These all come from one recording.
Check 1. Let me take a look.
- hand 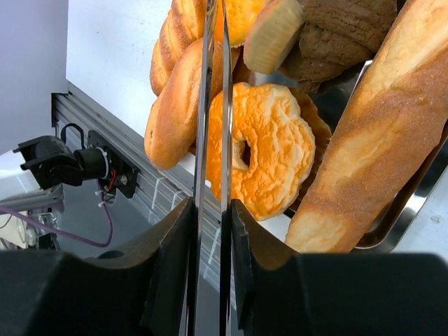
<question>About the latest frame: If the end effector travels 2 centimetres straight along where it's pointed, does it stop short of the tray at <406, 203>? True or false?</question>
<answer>True.</answer>
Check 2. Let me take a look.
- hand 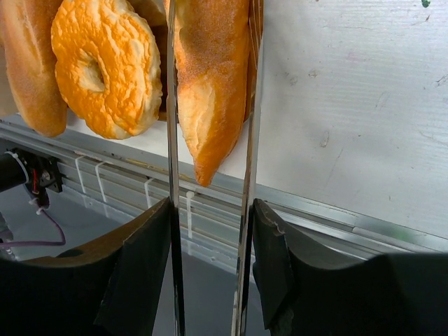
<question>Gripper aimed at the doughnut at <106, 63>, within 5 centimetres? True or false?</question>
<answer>False.</answer>
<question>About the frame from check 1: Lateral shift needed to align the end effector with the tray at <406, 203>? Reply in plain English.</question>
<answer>In the left-right direction, the tray at <406, 203> is displaced from the claw by 15.5 centimetres right.</answer>
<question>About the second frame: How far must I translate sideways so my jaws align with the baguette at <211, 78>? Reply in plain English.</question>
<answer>The side-to-side move that centers the gripper on the baguette at <211, 78> is 0.4 centimetres left.</answer>
